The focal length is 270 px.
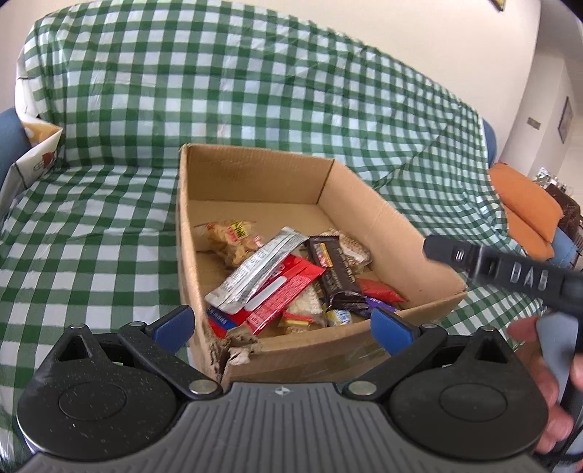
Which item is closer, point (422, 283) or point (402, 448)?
point (402, 448)

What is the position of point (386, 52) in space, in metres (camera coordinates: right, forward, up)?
(0.381, 0.769, 0.713)

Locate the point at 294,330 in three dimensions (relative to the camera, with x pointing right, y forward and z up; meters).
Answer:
(0.011, 0.268, -0.088)

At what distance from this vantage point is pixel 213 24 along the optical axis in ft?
1.550

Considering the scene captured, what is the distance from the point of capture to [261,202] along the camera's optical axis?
0.511 meters

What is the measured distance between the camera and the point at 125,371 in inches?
2.39

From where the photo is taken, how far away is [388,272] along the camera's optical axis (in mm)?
392

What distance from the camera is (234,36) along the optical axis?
506 mm

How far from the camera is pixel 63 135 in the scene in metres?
0.416

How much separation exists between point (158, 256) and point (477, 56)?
1647mm

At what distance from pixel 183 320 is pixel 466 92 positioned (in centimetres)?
155.8

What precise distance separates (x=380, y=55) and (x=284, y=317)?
2.778 ft

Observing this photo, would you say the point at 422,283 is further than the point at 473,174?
No

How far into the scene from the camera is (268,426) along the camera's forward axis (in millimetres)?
48

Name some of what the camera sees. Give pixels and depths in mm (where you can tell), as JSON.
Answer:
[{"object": "green checked cloth", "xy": [109, 218], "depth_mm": 398}, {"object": "white printed paper bag", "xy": [32, 160]}, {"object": "open cardboard box", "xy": [349, 203], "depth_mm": 469}, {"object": "silver bar", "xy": [254, 269], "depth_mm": 294}, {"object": "red bar", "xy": [287, 291], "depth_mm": 291}, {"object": "red packet", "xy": [381, 291], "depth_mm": 341}]

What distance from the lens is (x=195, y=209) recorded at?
445 mm

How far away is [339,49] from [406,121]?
0.334m
